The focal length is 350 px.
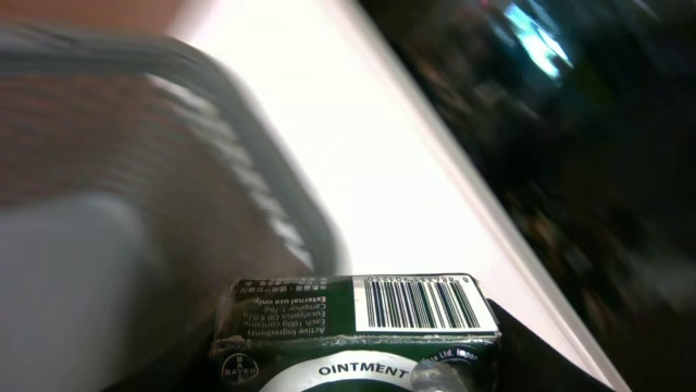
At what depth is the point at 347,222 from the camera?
0.661 m

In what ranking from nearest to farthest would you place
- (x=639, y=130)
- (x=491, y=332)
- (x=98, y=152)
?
(x=491, y=332) → (x=98, y=152) → (x=639, y=130)

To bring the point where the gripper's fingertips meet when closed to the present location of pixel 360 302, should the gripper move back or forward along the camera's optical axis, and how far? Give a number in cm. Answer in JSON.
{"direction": "back", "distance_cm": 2.2}

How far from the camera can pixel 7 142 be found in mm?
296

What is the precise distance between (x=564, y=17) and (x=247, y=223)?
243.0 cm

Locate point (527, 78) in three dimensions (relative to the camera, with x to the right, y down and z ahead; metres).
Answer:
(1.106, -0.735, 2.191)

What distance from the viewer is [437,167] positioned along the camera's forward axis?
576 millimetres

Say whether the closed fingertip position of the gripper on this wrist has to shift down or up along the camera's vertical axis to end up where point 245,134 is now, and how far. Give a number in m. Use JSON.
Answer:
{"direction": "up", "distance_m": 0.100}

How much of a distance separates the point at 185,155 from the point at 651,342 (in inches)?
108.14

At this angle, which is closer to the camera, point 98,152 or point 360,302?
point 360,302

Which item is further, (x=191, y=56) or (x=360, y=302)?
(x=191, y=56)

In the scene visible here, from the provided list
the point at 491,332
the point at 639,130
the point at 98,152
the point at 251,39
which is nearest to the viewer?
the point at 491,332

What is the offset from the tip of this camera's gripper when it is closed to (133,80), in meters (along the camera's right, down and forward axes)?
(-0.201, -0.142, 0.229)

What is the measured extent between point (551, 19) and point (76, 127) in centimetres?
250.6

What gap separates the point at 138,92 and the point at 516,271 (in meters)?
0.591

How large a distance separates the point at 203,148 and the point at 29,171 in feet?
0.548

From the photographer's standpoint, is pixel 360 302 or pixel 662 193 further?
pixel 662 193

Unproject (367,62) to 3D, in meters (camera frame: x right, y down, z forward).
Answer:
(0.026, -0.216, 0.568)

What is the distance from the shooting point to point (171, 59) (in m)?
0.338

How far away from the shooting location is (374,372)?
0.217 ft

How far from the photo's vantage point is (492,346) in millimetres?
67

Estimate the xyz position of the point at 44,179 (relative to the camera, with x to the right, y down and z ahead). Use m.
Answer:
(-0.335, -0.019, 0.381)

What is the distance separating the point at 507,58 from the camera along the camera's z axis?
2216 mm

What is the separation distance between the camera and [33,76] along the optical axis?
10.02 inches

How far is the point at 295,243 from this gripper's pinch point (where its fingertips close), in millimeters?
304

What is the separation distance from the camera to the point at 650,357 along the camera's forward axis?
2.083m

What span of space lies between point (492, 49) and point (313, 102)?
204.9cm
